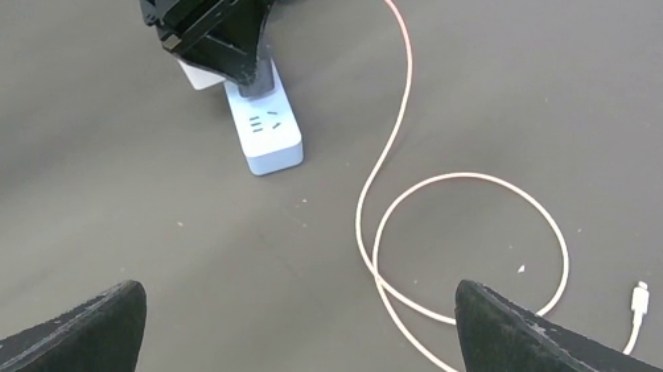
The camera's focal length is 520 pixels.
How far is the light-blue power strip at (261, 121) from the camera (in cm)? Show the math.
True size ~ 4.4 cm
Opposite edges: (237, 130), (292, 112)
Size in the image = sqrt((292 - 237)**2 + (130 - 112)**2) = 58 px
Distance = focal length * true size / size in the image = 520 * 4.4 / 58 = 39.4 cm
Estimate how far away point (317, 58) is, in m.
0.462
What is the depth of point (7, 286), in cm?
36.4
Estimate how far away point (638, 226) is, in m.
0.347
